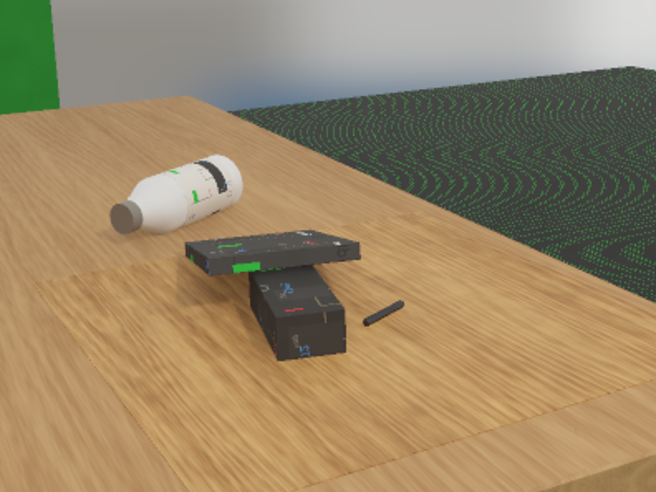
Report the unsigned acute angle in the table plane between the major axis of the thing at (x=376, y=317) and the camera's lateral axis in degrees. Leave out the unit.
52
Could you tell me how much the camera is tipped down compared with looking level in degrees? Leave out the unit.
18
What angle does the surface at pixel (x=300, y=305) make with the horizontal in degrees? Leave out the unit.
1
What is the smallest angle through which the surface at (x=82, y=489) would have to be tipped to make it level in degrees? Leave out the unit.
0
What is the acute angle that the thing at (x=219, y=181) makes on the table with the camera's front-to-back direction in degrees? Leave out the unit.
32
